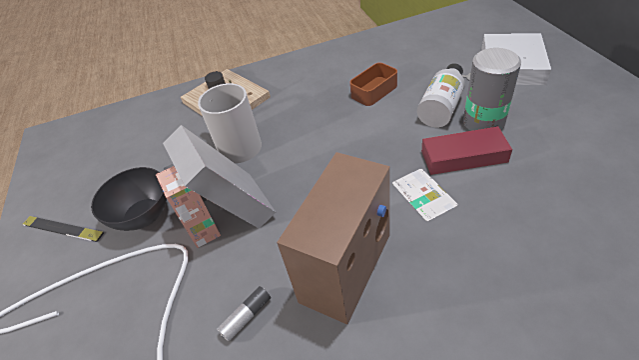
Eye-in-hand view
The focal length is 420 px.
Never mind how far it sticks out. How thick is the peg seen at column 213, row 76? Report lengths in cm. 4
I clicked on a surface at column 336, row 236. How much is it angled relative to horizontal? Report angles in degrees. 0
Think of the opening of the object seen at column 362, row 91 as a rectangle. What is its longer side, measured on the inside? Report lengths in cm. 8
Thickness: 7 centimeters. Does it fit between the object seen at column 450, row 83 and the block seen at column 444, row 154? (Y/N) N
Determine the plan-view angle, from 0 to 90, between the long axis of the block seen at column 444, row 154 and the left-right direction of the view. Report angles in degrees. 6
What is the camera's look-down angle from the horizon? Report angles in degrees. 47
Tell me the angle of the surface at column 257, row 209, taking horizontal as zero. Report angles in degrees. 90
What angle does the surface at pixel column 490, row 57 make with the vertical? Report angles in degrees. 90
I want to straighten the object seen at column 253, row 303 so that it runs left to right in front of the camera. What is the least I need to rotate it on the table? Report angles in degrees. 48
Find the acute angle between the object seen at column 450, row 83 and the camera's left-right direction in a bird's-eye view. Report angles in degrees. 63
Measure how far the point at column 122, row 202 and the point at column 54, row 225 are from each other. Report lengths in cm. 11
